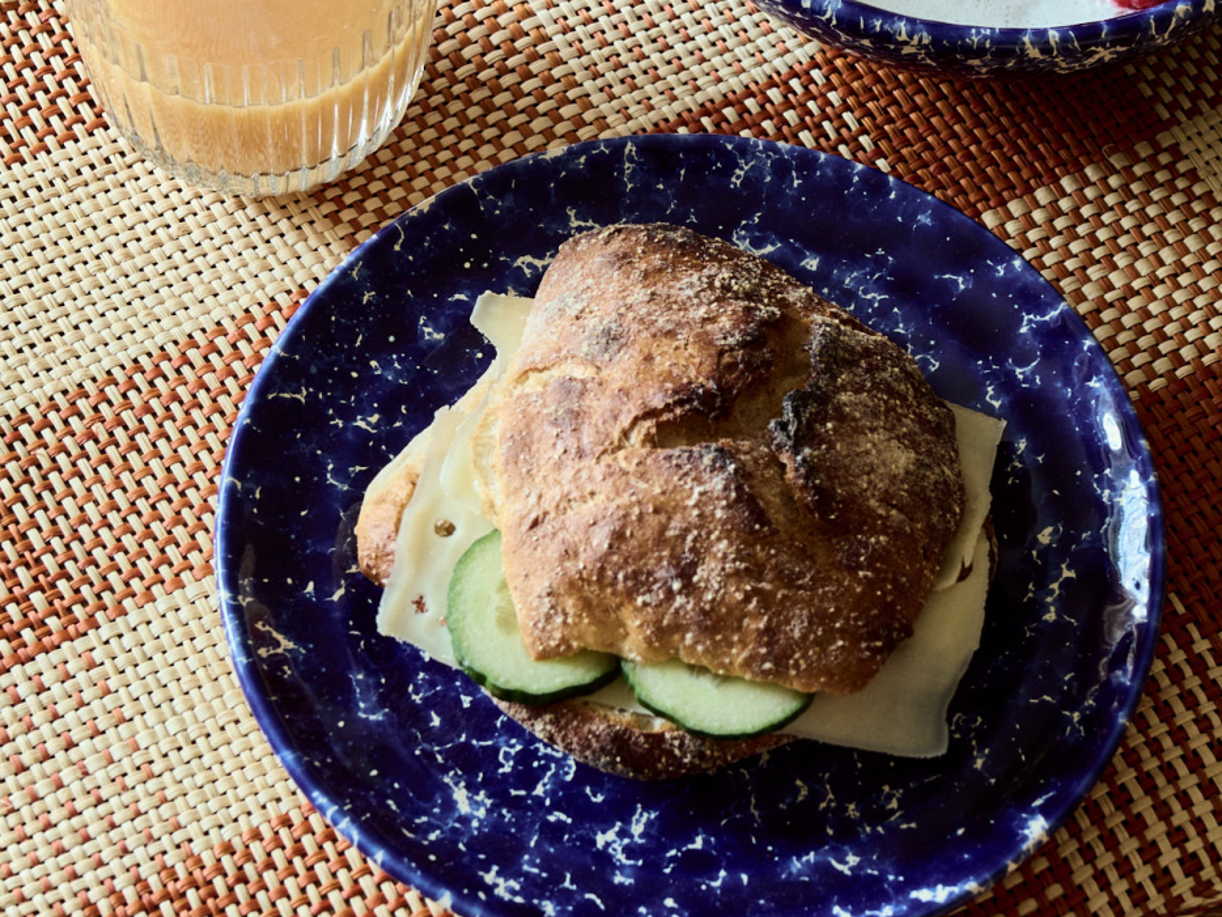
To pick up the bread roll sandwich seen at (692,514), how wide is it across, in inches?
Just about 4.6 in.
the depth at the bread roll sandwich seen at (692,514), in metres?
That's 0.651 m.
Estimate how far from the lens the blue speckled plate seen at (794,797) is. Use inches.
About 26.5 in.
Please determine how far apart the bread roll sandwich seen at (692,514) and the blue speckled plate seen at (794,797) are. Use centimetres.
Close to 6.4 cm.
